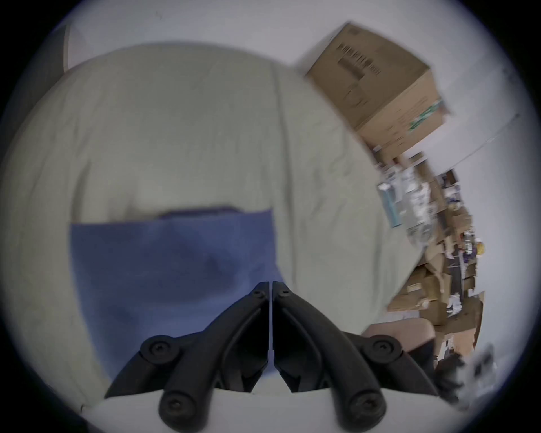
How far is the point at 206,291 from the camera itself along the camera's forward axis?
15.0 cm

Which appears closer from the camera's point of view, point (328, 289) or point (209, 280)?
point (209, 280)

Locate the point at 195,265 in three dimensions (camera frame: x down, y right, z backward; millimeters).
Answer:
(51, -80, -153)

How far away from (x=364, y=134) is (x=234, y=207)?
2.303ft

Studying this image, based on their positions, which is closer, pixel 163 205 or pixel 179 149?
pixel 163 205

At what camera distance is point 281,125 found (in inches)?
12.56

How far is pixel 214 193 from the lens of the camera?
19.4cm

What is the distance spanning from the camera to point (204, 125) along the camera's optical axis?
224 mm

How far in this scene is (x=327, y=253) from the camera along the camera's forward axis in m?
0.248

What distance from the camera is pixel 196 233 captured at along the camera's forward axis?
6.46 inches

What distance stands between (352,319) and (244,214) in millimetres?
260

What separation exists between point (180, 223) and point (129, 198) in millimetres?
76

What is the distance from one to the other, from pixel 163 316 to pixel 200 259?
0.255ft

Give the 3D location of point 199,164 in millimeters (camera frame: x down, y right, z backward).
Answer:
(-71, -97, -197)

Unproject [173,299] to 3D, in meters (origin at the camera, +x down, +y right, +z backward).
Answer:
(0.085, -0.100, -0.131)

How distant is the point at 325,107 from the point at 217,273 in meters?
0.703

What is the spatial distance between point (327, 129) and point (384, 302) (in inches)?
20.20

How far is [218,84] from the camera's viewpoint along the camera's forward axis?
0.288 m

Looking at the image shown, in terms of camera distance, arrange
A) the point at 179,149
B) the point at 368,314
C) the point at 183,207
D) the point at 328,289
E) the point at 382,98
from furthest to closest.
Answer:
the point at 382,98 → the point at 368,314 → the point at 328,289 → the point at 179,149 → the point at 183,207

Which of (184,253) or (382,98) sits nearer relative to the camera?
(184,253)

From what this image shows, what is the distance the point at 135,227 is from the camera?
134 mm

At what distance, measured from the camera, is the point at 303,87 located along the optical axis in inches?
21.29

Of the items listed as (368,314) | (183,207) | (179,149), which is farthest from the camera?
(368,314)
